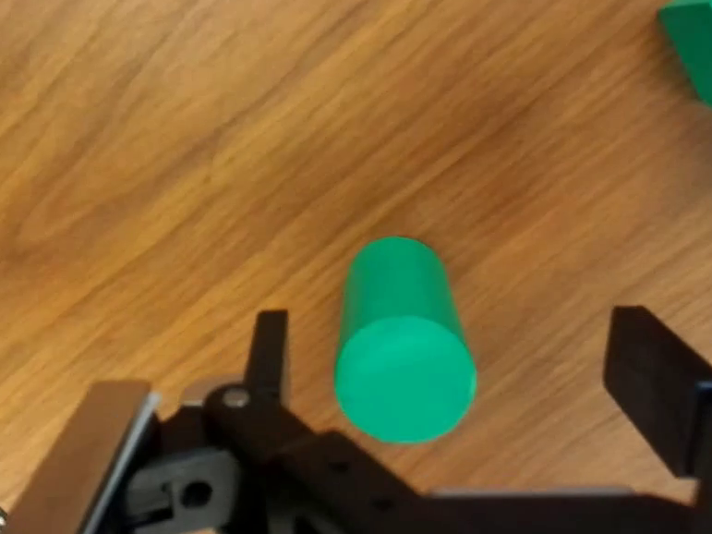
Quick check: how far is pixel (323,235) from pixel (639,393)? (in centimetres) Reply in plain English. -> Roughly 9.1 cm.
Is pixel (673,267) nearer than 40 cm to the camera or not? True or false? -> True.
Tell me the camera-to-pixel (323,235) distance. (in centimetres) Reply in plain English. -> I'd estimate 19.3 cm.
